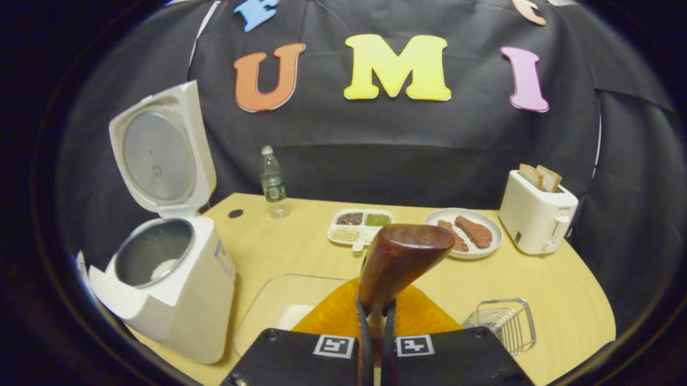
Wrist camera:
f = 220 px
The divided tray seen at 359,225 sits fifty-two centimetres from the camera.
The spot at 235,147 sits seventy-seven centimetres from the camera.
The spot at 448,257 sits thirty-nine centimetres from the camera.
